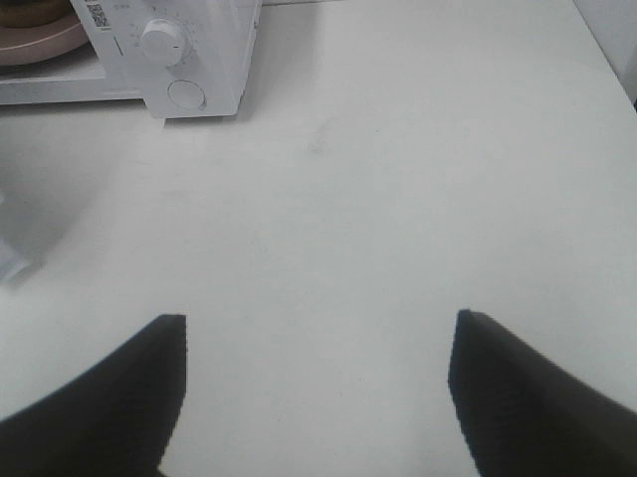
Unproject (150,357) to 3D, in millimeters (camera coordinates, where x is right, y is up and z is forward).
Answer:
(-32, -26, 95)

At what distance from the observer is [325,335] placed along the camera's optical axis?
0.365m

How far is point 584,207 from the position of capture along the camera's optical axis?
1.382ft

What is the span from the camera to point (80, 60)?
52.5 cm

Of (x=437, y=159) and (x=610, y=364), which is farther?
(x=437, y=159)

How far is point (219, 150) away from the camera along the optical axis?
501mm

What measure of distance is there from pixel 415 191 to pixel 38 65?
1.386 ft

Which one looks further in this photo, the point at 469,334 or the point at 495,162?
the point at 495,162

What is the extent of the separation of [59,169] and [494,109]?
1.449 ft

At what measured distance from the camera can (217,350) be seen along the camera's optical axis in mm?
365

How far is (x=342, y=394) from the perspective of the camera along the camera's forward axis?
0.337m

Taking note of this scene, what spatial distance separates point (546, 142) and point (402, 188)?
148 millimetres

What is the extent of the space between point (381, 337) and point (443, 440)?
0.078 metres

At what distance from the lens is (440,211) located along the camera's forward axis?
0.430 meters

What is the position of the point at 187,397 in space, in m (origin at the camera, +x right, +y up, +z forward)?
(-0.090, -0.123, 0.344)

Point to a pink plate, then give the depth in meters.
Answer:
(40, 38), 0.514 meters

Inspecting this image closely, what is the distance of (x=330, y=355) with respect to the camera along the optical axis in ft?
1.165

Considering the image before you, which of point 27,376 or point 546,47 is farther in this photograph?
point 546,47
